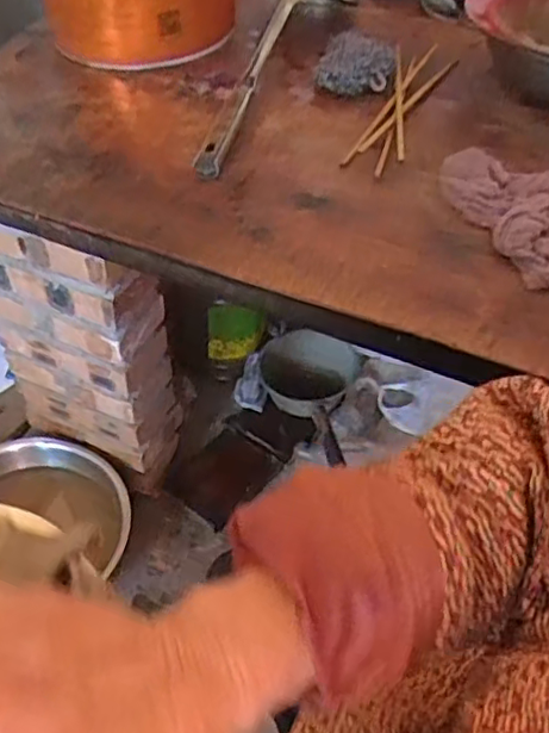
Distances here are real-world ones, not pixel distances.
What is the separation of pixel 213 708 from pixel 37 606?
0.072 meters

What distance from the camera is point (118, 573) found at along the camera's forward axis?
106.3 cm

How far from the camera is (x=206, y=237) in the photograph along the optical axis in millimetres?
644

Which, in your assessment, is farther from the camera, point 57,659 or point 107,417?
point 107,417

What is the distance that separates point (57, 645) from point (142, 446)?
0.909 meters

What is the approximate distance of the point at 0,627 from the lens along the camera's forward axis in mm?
218

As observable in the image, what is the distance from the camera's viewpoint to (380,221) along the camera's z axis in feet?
2.147

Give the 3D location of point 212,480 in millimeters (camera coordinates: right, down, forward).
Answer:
(-115, 213, 1266)

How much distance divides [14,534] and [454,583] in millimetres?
185

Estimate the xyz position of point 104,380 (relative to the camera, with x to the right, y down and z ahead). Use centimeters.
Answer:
(-24.0, 2.3, 97.4)

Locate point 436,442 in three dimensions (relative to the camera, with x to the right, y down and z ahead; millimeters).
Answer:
(79, 39, 350)

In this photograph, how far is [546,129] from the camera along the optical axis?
733 millimetres

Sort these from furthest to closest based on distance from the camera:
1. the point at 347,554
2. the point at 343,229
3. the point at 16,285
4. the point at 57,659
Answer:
1. the point at 16,285
2. the point at 343,229
3. the point at 347,554
4. the point at 57,659

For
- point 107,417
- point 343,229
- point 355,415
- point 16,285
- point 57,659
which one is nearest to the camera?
point 57,659

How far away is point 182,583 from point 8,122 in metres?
0.681

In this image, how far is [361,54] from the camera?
761mm

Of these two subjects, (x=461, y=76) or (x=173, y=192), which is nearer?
(x=173, y=192)

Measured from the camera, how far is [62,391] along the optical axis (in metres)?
1.057

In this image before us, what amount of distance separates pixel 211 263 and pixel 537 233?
27.0 cm

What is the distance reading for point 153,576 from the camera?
1072 mm

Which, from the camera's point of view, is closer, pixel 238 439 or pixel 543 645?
pixel 543 645

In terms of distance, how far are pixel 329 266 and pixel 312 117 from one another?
21.7 cm

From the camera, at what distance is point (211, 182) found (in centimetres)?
70.1
